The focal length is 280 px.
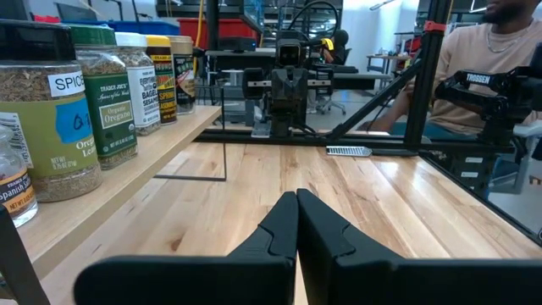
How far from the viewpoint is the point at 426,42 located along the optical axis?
2.249 feet

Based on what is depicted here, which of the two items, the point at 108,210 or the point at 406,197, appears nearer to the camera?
the point at 108,210

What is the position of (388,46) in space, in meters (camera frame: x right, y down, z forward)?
(1.919, -1.818, 4.548)

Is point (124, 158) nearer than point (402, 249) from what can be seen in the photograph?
Yes

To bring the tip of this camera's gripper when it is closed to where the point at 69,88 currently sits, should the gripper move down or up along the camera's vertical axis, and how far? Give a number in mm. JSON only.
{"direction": "up", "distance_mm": 59}

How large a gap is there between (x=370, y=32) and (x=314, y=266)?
5189mm

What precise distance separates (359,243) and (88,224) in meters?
0.166

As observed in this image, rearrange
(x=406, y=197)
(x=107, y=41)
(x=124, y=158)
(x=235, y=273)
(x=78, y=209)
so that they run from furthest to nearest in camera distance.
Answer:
(x=406, y=197) → (x=124, y=158) → (x=107, y=41) → (x=78, y=209) → (x=235, y=273)

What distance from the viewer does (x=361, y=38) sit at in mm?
4599

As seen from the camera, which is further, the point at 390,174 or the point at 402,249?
the point at 390,174

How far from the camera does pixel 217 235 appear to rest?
0.382 metres

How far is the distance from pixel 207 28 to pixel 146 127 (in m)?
0.972

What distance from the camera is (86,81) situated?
194 millimetres

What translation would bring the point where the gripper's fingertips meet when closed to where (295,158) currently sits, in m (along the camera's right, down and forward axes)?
(0.046, -0.010, 0.566)

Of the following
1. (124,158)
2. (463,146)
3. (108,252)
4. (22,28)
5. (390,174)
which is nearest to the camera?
(22,28)

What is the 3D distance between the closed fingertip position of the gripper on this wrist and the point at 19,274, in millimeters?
131

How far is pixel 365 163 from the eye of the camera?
2.170 ft

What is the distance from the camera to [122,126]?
0.228 meters

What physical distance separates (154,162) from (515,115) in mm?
872

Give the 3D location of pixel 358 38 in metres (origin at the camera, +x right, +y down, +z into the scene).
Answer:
(1.440, -1.967, 4.604)

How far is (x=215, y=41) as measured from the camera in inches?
45.25

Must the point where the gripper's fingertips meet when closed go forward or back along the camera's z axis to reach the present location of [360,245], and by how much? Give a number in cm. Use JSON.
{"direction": "back", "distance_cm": 4.7}

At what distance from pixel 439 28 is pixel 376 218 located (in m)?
0.529

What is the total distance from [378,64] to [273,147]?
442.6 cm

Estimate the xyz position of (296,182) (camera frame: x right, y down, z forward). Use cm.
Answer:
(4.7, 5.5, 55.1)

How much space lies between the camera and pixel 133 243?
14.23 inches

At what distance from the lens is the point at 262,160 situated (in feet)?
2.150
